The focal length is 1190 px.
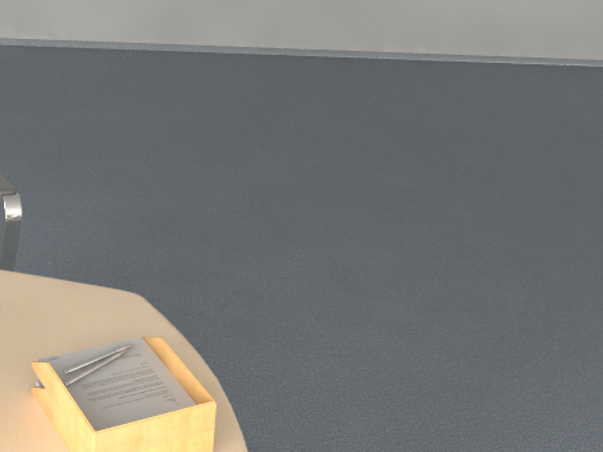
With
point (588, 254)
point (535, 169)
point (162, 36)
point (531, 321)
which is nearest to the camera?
point (531, 321)

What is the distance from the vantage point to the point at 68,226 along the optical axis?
175 inches

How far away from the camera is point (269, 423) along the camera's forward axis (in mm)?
3472

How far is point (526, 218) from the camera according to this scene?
4.88 meters

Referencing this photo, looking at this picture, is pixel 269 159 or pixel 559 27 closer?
pixel 269 159

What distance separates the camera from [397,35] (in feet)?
21.6

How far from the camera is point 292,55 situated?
6502 mm

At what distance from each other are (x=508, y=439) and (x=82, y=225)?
1.84 m

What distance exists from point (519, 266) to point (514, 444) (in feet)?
3.73

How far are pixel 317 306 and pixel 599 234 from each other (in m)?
1.39

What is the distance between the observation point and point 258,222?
15.2ft

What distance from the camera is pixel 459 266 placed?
14.6ft

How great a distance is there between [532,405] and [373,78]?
2.96 m

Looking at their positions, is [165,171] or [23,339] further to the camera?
[165,171]

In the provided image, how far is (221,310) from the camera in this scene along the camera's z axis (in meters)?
4.01

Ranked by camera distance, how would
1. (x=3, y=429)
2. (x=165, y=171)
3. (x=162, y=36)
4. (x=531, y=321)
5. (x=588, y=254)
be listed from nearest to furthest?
1. (x=3, y=429)
2. (x=531, y=321)
3. (x=588, y=254)
4. (x=165, y=171)
5. (x=162, y=36)

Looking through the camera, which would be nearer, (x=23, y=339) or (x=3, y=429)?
(x=3, y=429)

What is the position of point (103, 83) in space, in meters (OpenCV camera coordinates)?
(-0.97, -0.70, 5.84)

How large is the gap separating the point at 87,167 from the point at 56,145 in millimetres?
267

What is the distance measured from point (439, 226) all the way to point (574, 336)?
86cm

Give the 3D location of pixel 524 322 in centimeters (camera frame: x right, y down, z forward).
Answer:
(77, 34, 412)

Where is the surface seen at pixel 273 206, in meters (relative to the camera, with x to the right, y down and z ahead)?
(-0.11, -0.08, 4.76)

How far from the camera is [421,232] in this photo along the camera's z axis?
4.68 m
